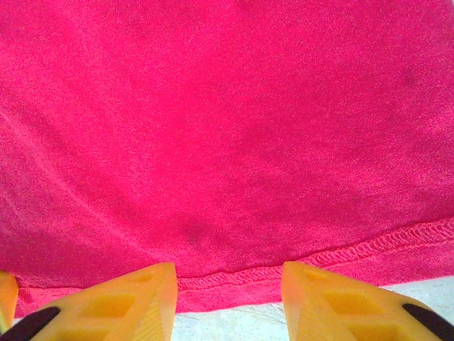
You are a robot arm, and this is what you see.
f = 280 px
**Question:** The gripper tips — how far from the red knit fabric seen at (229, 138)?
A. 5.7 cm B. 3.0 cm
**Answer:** A

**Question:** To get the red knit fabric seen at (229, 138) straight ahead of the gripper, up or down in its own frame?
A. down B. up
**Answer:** B

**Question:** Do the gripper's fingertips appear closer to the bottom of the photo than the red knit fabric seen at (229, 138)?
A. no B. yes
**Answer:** B

